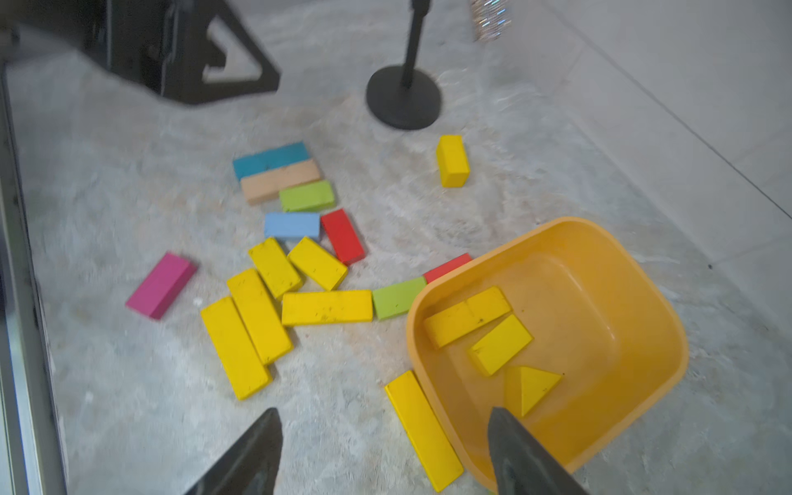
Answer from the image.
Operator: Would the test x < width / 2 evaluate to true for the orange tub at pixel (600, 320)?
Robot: No
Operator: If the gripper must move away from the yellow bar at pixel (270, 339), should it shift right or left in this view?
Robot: Right
